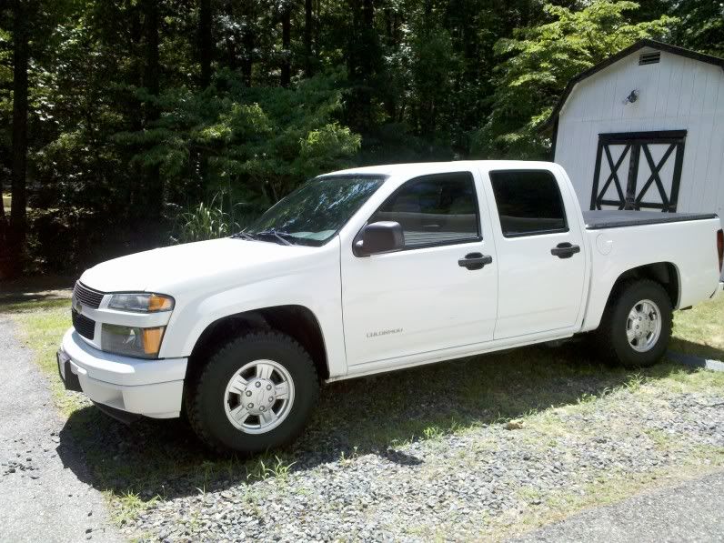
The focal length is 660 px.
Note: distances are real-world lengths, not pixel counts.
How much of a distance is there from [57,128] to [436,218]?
17.2 meters

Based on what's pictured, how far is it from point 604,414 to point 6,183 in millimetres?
22048

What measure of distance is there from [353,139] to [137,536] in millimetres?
11788

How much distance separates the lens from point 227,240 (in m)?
5.25

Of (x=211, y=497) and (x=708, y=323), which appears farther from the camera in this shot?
(x=708, y=323)

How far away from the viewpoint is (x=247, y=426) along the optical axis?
4231mm

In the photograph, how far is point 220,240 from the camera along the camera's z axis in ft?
17.4

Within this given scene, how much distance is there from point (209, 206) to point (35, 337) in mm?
7481

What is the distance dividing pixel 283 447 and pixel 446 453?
3.50 ft

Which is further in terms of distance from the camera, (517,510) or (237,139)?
(237,139)

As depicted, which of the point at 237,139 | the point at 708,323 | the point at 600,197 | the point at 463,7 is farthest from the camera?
the point at 463,7

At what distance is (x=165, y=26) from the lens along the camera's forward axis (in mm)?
20536

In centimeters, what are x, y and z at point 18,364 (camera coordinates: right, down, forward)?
(-337, 91, 651)

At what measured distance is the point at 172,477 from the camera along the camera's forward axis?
4055mm

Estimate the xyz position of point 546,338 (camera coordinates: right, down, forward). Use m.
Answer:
(1.53, 0.56, 5.49)

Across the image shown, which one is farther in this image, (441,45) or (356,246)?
(441,45)

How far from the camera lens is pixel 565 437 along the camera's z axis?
4.61m

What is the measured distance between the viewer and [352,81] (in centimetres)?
2205

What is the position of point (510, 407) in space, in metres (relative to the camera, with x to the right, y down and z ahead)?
(1.16, 1.06, 5.19)

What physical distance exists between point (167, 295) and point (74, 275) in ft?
48.0

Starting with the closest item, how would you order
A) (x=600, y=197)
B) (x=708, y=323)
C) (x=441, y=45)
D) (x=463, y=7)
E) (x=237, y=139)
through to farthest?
(x=708, y=323) < (x=600, y=197) < (x=237, y=139) < (x=441, y=45) < (x=463, y=7)

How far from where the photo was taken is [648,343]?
20.1ft

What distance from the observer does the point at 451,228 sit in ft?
16.5
